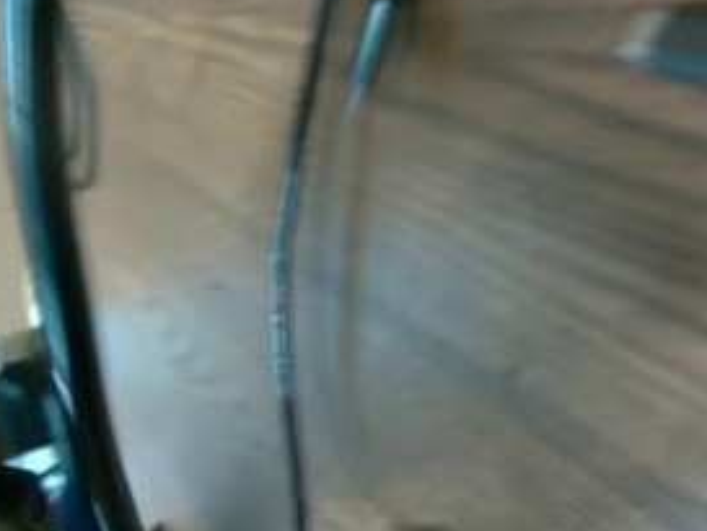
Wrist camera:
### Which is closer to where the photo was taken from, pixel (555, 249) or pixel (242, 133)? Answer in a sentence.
That would be pixel (555, 249).

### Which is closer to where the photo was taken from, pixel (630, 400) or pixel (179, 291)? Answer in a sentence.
That would be pixel (630, 400).

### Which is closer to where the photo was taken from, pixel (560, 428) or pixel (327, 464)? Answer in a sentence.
That would be pixel (560, 428).

